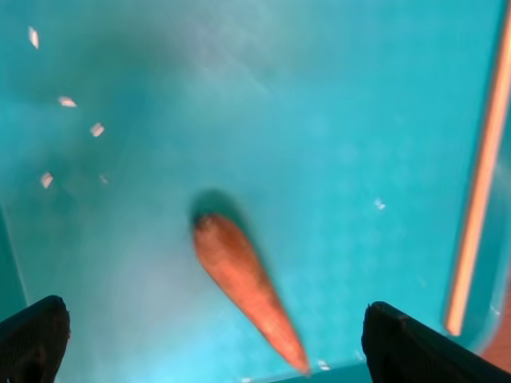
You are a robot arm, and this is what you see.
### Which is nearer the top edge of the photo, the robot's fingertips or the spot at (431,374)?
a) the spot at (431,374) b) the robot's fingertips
b

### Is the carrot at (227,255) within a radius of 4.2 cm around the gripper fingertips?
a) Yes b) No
b

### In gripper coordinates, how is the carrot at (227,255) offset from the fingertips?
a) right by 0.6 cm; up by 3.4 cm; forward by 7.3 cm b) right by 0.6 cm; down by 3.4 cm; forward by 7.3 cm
b

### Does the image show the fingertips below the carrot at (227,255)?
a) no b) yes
b

